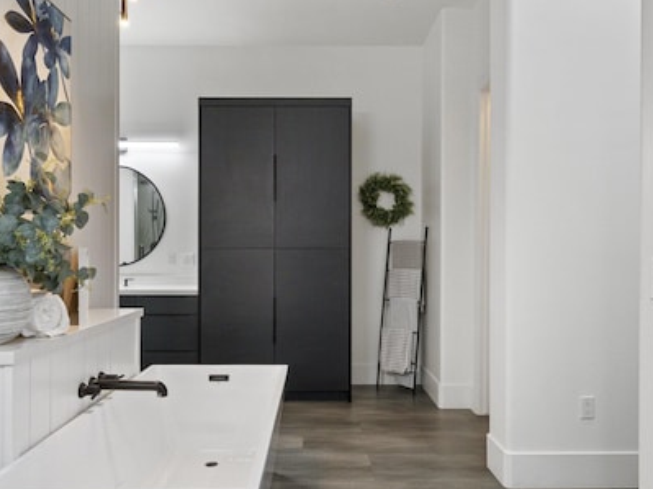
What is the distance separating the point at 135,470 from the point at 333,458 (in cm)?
146

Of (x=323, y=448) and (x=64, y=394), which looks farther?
(x=323, y=448)

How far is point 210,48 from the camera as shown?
19.3ft

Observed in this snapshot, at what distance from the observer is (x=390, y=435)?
431 centimetres

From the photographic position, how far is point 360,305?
5936 millimetres

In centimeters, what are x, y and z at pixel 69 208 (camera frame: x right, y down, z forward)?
(-89, -12, 243)

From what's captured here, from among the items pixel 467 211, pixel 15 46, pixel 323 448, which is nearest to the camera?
pixel 15 46

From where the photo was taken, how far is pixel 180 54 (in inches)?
231

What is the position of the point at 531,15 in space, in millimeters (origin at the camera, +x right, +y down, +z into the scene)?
(966, -1083, 3409)

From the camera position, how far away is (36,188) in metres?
2.42

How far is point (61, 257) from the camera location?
6.82 feet

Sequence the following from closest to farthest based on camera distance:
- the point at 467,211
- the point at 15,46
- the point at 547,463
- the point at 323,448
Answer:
1. the point at 15,46
2. the point at 547,463
3. the point at 323,448
4. the point at 467,211

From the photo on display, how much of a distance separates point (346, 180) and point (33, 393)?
141 inches

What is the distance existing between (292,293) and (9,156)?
10.5ft

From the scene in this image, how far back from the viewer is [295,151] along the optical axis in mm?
5294

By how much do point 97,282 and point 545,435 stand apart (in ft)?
7.44

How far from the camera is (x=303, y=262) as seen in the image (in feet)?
17.4

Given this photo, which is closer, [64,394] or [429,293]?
[64,394]

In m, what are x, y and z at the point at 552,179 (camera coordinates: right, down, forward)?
(1.07, -0.31, 3.42)

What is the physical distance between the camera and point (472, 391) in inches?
200

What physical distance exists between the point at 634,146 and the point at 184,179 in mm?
3651

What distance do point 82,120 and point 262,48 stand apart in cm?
303

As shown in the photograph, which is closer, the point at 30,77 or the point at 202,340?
the point at 30,77
